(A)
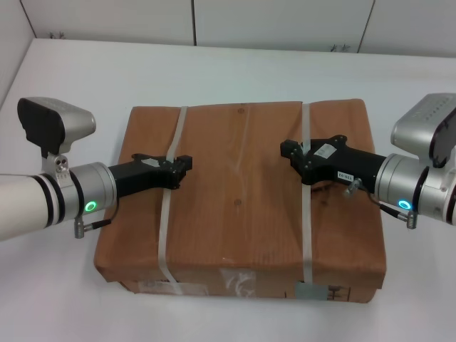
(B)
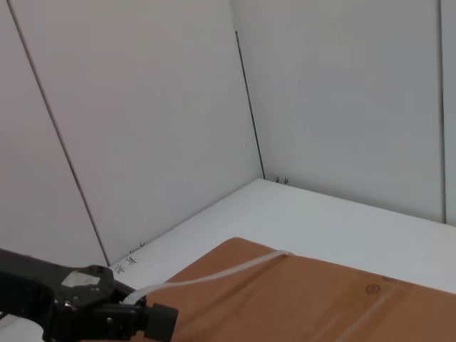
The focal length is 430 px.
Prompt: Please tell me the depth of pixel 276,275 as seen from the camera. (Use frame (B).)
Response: 65.9 centimetres

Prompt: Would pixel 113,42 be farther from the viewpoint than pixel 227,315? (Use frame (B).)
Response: yes

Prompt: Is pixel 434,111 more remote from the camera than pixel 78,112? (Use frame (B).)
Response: no

